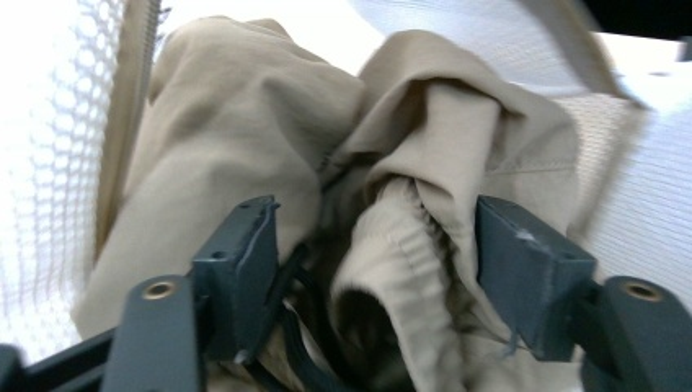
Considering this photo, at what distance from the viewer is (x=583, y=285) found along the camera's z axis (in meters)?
0.066

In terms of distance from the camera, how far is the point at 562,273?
66 mm

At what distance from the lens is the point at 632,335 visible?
53mm

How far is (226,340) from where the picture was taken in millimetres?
68
